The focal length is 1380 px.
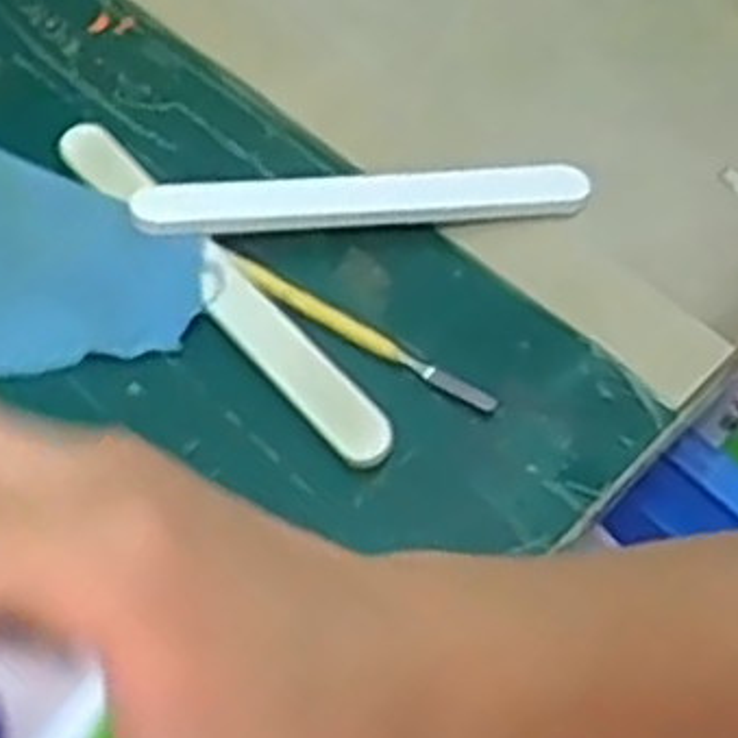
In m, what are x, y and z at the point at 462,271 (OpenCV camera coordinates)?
(0.035, -0.037, 0.520)

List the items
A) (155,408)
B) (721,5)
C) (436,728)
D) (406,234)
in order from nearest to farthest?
(436,728), (155,408), (406,234), (721,5)

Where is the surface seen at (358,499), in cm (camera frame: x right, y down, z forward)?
(-0.4, 4.2, 46.0)

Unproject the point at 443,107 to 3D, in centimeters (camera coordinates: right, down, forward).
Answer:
(3.3, -11.4, 59.9)

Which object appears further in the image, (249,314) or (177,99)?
(177,99)

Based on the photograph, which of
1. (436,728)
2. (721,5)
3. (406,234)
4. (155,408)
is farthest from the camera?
(721,5)

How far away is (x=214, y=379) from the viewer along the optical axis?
479mm

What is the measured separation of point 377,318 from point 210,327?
6.1 cm

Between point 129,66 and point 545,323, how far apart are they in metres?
0.202

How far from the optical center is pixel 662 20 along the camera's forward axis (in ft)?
1.985

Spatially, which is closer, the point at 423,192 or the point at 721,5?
the point at 423,192

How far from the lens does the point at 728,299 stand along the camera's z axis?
0.533 metres

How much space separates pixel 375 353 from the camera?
490mm

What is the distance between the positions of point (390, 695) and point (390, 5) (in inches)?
16.51

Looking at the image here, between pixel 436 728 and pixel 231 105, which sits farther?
pixel 231 105

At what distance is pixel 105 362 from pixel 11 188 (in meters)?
0.080

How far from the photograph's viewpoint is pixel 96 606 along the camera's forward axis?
0.216 m

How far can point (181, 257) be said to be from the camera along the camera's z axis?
1.616 feet

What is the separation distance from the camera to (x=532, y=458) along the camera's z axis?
476 millimetres

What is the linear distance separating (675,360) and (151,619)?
32.5 cm

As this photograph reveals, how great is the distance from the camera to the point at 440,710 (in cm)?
25.2

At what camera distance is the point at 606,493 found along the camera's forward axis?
0.476 metres
